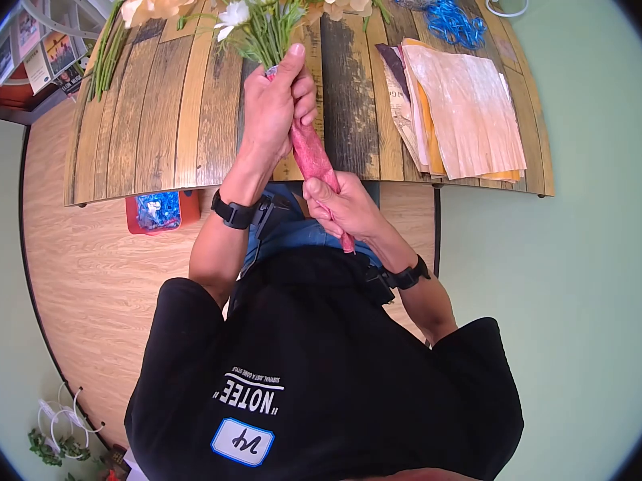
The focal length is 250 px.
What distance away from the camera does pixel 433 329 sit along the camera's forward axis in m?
0.379

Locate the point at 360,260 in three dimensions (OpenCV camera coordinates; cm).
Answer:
(8.6, 4.3, 53.5)

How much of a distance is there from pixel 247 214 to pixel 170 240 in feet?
3.200

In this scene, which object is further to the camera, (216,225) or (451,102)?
(451,102)

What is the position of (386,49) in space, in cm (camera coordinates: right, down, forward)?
(12.2, -34.9, 34.2)

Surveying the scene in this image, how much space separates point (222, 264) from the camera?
0.323 m

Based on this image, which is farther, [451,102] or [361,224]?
[451,102]

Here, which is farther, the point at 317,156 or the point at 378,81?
the point at 378,81

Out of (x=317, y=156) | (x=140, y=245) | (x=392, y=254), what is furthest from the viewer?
(x=140, y=245)

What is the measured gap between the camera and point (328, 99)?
35.5cm

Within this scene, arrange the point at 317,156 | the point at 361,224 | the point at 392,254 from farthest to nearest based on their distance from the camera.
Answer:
the point at 392,254, the point at 361,224, the point at 317,156

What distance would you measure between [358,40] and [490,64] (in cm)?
32.4

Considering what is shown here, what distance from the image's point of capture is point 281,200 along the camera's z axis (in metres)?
0.314

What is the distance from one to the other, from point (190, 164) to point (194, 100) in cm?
11.8

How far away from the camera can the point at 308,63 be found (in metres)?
0.341

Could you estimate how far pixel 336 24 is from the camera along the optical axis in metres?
0.336

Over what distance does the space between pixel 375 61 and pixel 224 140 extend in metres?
0.298

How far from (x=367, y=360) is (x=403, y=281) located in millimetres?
175

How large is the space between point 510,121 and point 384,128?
12.85 inches

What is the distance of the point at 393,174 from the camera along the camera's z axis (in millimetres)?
379

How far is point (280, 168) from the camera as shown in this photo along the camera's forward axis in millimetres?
360

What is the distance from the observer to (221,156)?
1.138ft

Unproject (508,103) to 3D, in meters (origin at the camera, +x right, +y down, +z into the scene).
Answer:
(0.427, -0.307, 0.373)
